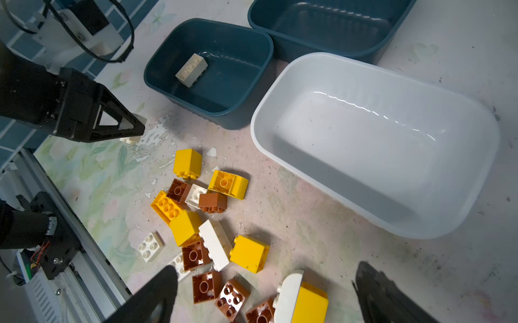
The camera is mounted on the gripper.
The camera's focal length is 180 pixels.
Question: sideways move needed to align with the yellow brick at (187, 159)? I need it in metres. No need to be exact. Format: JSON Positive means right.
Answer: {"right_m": -0.12}

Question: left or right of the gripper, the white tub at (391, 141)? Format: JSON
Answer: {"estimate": "right"}

